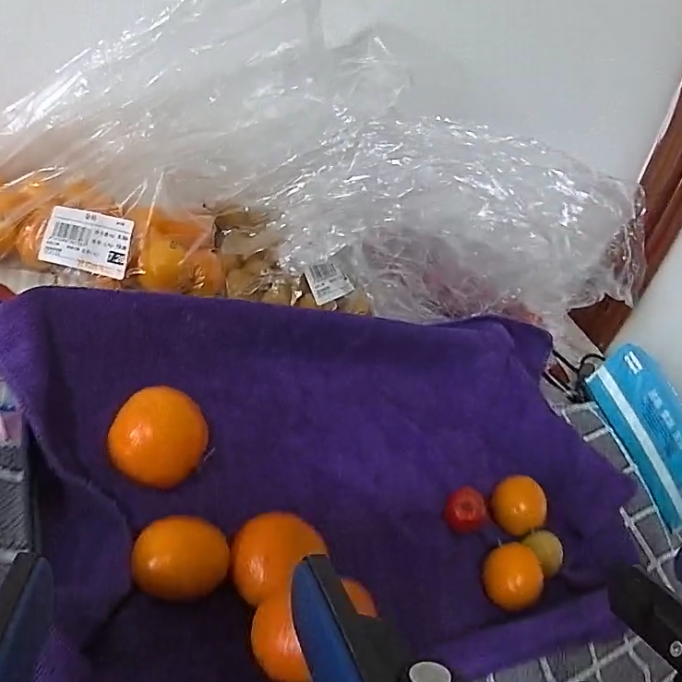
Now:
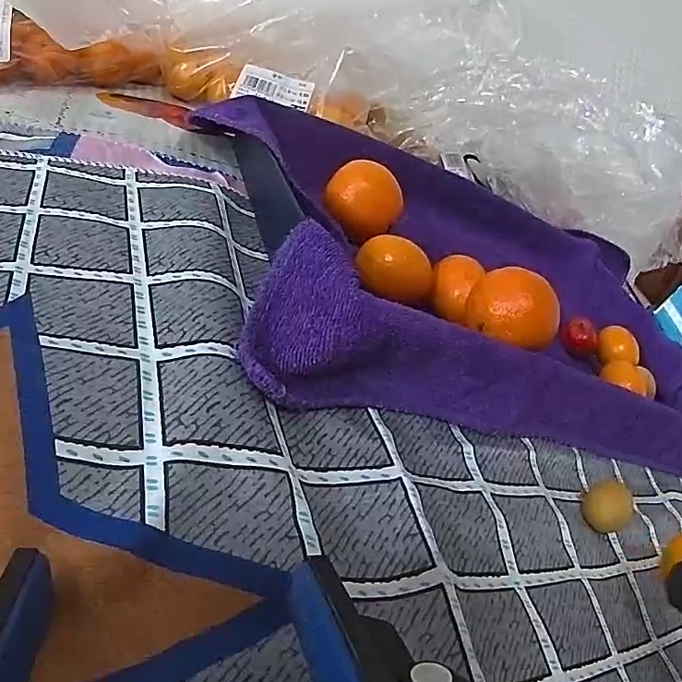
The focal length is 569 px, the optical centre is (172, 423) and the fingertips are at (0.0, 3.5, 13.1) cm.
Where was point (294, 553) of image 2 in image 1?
out of view
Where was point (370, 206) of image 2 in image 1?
[157, 458]
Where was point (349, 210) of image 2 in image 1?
[133, 465]
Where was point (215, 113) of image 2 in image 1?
out of view
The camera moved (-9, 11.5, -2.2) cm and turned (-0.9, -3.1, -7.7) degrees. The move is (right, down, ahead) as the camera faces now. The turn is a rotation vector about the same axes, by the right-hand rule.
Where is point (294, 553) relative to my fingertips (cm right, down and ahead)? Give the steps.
In image 1: out of view, so can't triangulate
Estimated depth ≈ 14.0 cm
Right of the camera = (x - centre x) * depth / focal length = (294 - 172) * 14.0 / 569 = 3.0 cm
Down from the camera = (y - centre y) * depth / focal length = (553 - 423) * 14.0 / 569 = 3.2 cm
From the fingertips = (right, down, depth) - fingertips = (3.0, 3.2, 14.0) - (0.0, 3.5, 13.1) = (3.0, -0.3, 0.9) cm
Between the fingers? maybe
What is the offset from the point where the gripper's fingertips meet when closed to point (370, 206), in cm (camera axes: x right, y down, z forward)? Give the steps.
In image 1: (157, 458)
Lens distortion: too large to triangulate
Estimated depth ≈ 24.6 cm
Right of the camera ≈ 9.5 cm
Down from the camera ≈ -10.4 cm
From the fingertips = (right, down, depth) - fingertips = (9.5, -10.4, 24.6) - (0.0, 3.5, 13.1) = (9.5, -13.9, 11.5) cm
Between the fingers? no
